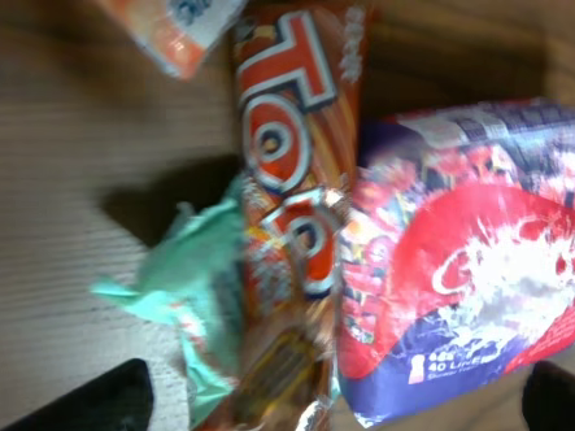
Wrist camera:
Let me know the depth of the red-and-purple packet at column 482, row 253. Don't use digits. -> sixteen centimetres
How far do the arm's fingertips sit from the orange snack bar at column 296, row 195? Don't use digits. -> six centimetres
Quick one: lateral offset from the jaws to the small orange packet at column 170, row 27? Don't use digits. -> five centimetres left
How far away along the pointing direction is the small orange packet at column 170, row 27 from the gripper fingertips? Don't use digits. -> six centimetres
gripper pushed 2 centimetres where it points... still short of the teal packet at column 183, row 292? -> yes
